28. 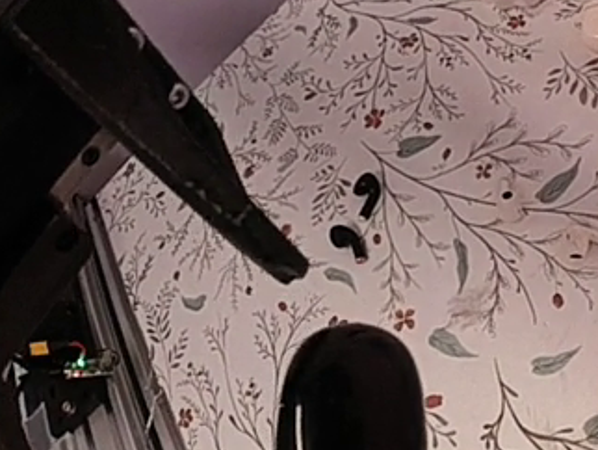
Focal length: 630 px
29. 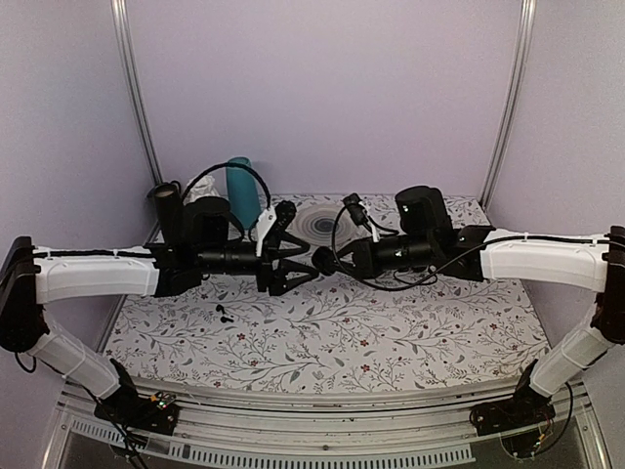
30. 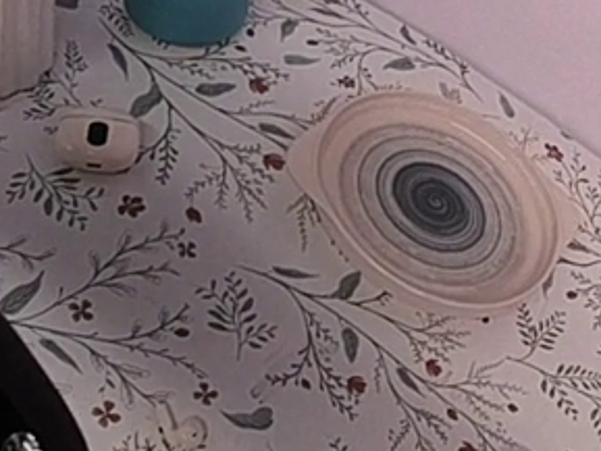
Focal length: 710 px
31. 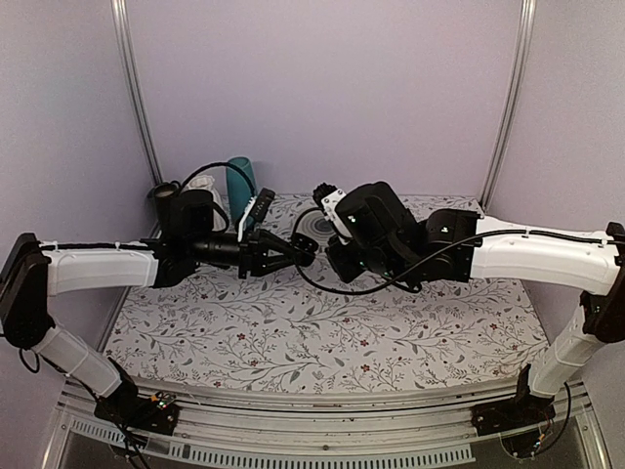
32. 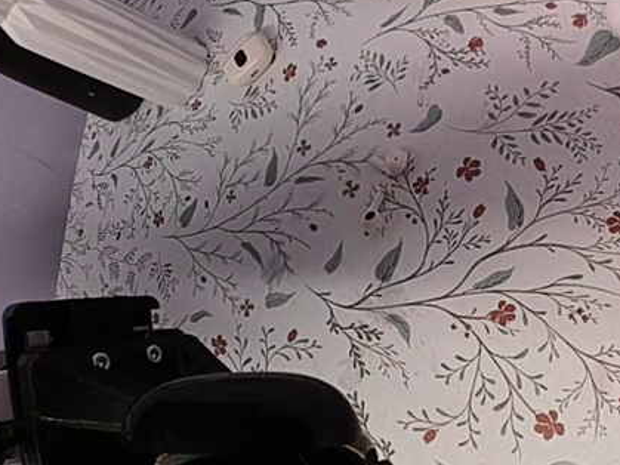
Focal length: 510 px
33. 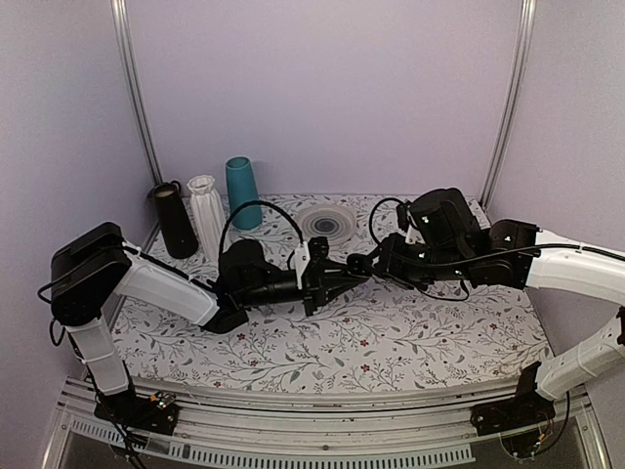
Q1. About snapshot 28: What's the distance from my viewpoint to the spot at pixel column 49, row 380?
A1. 51.8cm

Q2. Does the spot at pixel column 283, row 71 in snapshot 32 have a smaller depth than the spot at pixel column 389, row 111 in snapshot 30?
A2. yep

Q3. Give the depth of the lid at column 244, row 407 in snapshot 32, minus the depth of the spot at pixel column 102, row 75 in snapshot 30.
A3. -39.2cm

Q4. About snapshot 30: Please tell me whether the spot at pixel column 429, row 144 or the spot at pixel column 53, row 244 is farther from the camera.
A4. the spot at pixel column 429, row 144

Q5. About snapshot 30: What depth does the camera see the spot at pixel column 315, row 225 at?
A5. 46.0cm

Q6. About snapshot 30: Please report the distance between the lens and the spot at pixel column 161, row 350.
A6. 38.0cm

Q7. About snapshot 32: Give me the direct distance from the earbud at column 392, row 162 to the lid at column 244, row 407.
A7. 27.1cm

